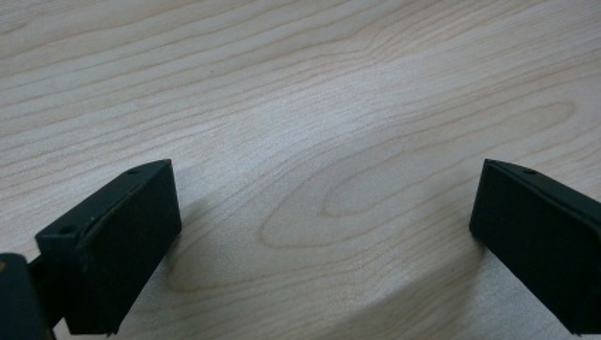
**Depth check: which is nearer the camera, pixel (x=226, y=231) or pixel (x=478, y=19)? Use a full sentence.**
Of pixel (x=226, y=231) and pixel (x=478, y=19), nearest the camera position is pixel (x=226, y=231).

**how far away is pixel (x=41, y=213) from the camera in this shot
Use a full sentence.**
From the lens, pixel (x=41, y=213) is about 0.075 meters away.

**From this vantage point, how far off is pixel (x=159, y=89)? Use a full sentence.**
In camera coordinates, pixel (x=159, y=89) has a depth of 0.091 meters.

**Are the camera and pixel (x=328, y=131) separated by more than 0.21 meters?**
no

**Pixel (x=226, y=231) from pixel (x=329, y=265), distance? Use a full sentence.**
Measured point to point, pixel (x=226, y=231) and pixel (x=329, y=265) are 0.026 meters apart.

